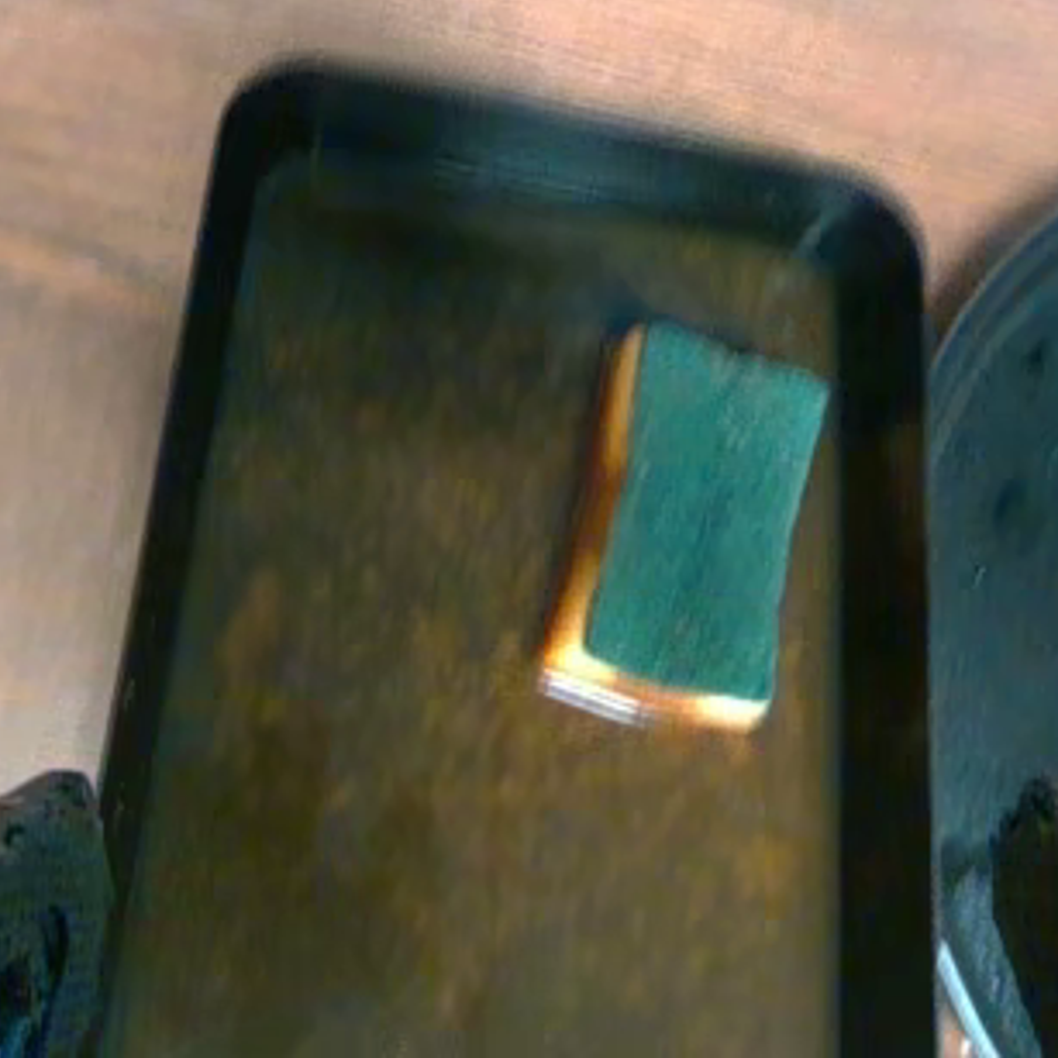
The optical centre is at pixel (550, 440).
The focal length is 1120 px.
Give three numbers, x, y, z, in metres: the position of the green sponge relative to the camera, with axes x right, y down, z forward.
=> (0.026, 0.049, 0.266)
